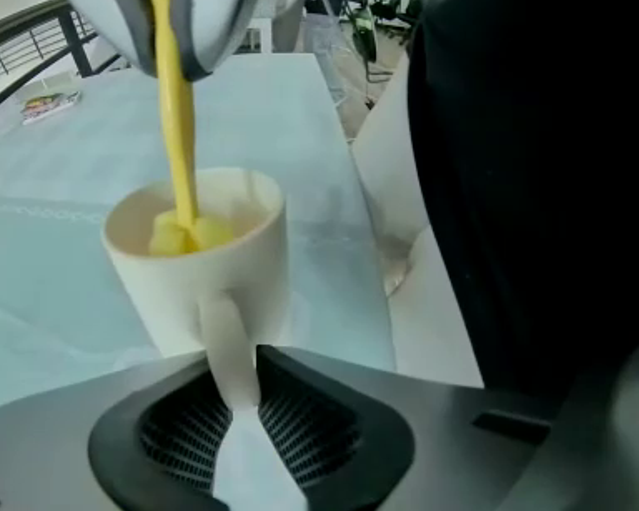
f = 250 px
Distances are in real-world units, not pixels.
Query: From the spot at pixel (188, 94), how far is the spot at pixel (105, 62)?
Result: Approximately 1.563 m.
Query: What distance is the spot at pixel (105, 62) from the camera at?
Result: Approximately 0.754 m.
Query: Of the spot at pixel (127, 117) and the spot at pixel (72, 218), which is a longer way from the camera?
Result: The spot at pixel (127, 117).
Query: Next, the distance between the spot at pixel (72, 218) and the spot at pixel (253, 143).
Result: Approximately 0.227 m.
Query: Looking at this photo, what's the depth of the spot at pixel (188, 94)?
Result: Approximately 0.062 m.
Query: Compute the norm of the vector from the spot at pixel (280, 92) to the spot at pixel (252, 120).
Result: Approximately 0.104 m.
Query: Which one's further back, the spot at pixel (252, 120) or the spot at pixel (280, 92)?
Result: The spot at pixel (280, 92).
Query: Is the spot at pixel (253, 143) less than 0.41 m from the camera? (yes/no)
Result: Yes.
